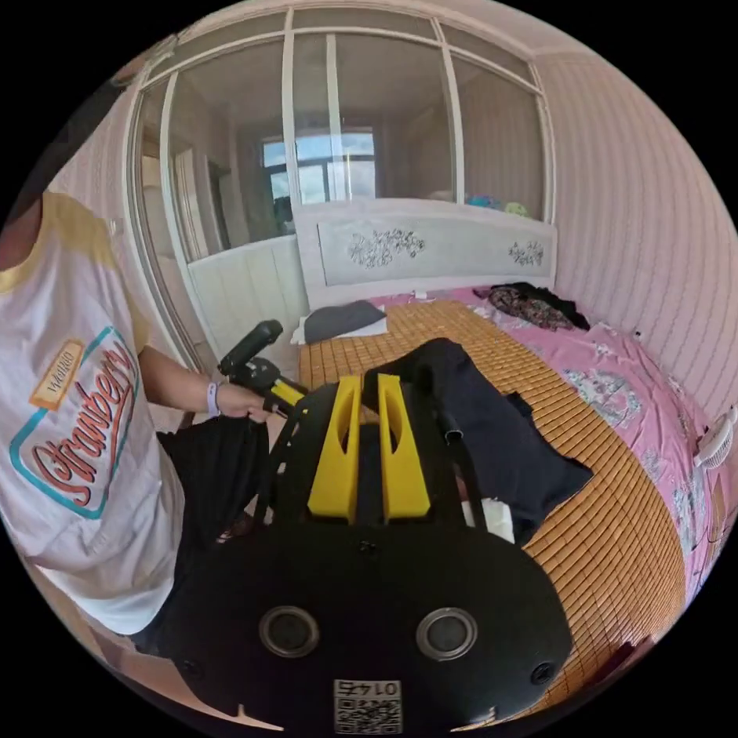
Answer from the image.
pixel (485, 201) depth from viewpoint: 1.18 meters
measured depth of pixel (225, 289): 1.14 meters
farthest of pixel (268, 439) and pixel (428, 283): pixel (428, 283)
